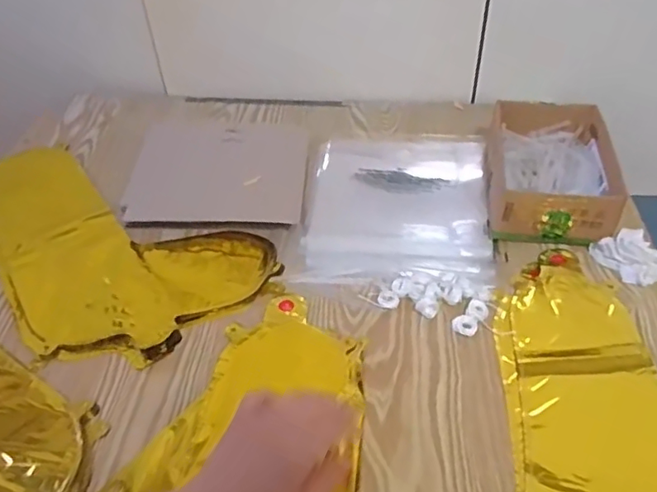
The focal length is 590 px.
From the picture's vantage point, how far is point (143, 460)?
0.481m

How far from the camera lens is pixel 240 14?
0.882 meters

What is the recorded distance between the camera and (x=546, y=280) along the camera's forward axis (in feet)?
1.995

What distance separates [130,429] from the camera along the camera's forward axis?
1.655ft

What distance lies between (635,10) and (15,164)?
2.743 feet

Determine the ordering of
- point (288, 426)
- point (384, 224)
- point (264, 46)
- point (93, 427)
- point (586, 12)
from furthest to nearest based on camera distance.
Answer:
point (264, 46) > point (586, 12) > point (384, 224) > point (93, 427) > point (288, 426)

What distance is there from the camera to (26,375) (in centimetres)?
54.7

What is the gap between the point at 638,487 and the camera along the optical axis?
0.447m

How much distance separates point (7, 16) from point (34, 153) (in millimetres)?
436

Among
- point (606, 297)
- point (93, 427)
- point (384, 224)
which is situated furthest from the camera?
point (384, 224)

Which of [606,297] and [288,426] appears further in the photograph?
[606,297]

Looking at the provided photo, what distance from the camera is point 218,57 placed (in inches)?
36.35

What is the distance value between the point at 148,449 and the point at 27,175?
0.444 metres

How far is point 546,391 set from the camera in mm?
510

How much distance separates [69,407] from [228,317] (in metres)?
0.162

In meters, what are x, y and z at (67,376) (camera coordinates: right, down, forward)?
(-0.240, 0.120, 0.543)

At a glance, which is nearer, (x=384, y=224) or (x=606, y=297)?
(x=606, y=297)

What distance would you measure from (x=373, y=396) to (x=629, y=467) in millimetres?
208

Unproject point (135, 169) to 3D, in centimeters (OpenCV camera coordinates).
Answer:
(-24.1, -9.6, 73.9)

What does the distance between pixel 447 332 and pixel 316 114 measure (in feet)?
1.374

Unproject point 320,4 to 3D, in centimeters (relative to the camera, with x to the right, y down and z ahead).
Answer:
(-1.2, -36.2, 88.3)

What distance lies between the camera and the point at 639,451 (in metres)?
0.466
